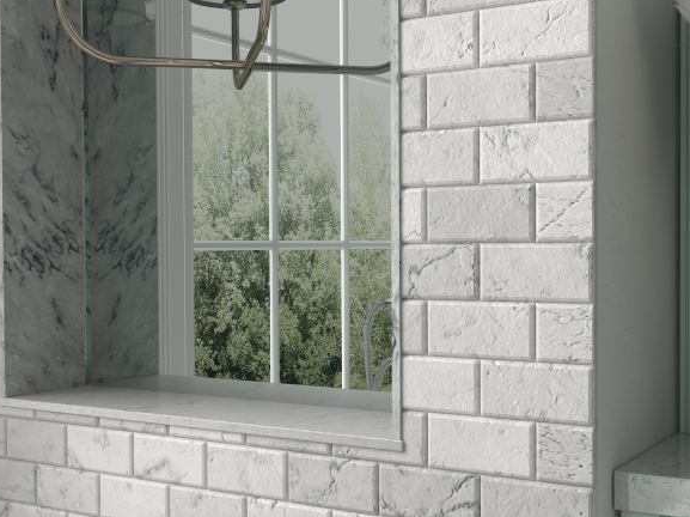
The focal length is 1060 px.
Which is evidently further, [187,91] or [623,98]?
[187,91]

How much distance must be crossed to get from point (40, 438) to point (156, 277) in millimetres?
316

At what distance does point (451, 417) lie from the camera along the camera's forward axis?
49.4 inches

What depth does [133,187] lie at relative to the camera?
5.70ft

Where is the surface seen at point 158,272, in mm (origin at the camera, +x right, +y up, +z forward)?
(-304, -22, 1712)

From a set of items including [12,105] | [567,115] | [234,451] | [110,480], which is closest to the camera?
[567,115]

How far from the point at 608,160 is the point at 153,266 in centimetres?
80

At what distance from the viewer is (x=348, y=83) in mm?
1528

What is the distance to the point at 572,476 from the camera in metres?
1.18

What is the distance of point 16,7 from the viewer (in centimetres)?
166

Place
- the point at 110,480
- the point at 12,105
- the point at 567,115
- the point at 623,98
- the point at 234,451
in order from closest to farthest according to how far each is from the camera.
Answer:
the point at 567,115 < the point at 623,98 < the point at 234,451 < the point at 110,480 < the point at 12,105

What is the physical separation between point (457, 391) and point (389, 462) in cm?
13

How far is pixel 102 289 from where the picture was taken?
1.78m

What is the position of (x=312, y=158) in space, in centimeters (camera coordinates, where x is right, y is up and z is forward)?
(-5, 15, 156)

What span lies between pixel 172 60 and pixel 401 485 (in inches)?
28.1

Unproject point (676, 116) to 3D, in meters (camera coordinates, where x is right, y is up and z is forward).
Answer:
(0.45, 0.19, 1.48)

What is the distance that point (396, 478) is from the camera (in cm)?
129

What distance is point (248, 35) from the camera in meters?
1.62

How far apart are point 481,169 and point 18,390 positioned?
2.82 feet

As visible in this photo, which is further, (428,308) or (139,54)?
(139,54)

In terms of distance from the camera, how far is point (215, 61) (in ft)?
5.22

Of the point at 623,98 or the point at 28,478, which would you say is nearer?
the point at 623,98

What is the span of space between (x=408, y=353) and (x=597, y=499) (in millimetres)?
270
